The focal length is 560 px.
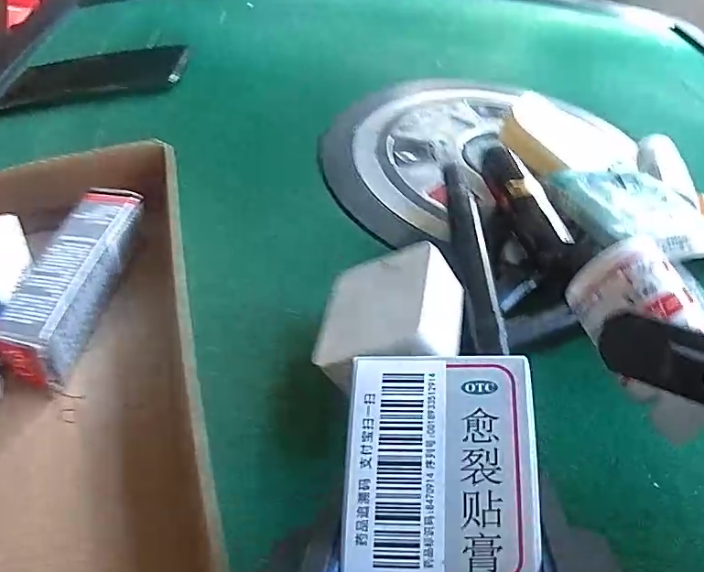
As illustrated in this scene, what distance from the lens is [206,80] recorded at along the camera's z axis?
1.282 ft

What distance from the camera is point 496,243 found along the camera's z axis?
0.25 meters

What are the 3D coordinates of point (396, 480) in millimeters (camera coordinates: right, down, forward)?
(8, 36, 101)

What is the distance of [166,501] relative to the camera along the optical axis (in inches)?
6.62

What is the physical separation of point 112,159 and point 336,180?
0.12 meters

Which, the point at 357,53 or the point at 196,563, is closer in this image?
the point at 196,563

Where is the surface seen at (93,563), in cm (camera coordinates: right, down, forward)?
(-8.6, 8.4, 15.0)

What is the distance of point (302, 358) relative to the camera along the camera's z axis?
0.713ft

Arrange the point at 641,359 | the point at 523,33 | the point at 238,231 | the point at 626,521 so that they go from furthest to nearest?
the point at 523,33 → the point at 238,231 → the point at 626,521 → the point at 641,359

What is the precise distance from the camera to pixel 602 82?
1.459 ft

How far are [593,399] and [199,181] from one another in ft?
0.74

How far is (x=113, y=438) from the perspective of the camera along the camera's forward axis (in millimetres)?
183

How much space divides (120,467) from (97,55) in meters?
0.38

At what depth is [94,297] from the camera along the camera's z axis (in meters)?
0.21

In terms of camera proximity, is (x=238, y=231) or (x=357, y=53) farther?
(x=357, y=53)

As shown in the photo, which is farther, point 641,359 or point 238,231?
point 238,231

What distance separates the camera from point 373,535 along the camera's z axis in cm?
9.5

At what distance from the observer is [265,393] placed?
206 mm

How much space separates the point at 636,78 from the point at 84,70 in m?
0.49

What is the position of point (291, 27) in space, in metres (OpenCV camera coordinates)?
(-0.061, -0.234, 0.474)

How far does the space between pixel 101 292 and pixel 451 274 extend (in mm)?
141

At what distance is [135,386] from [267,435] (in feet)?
0.18

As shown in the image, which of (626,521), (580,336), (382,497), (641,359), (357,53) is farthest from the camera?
(357,53)
